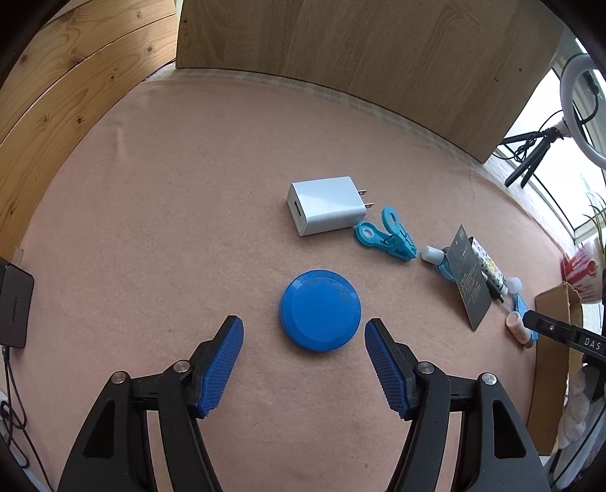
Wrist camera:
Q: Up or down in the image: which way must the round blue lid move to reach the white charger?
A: up
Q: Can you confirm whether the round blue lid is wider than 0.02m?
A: yes
